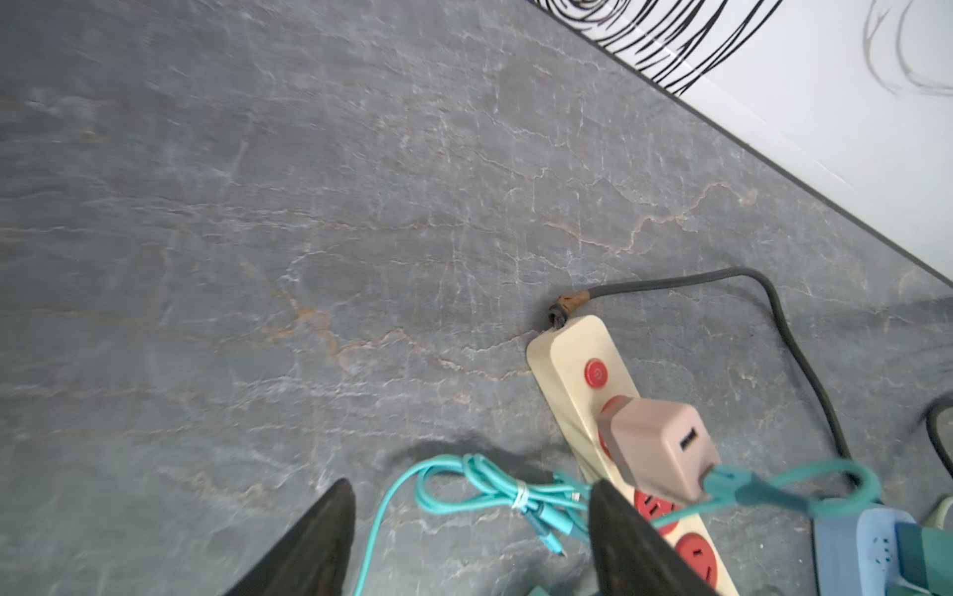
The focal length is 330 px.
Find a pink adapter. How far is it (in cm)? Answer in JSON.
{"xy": [655, 444], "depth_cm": 15.3}
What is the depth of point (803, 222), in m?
0.36
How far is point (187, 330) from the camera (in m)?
0.16
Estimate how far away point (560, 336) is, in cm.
19.9
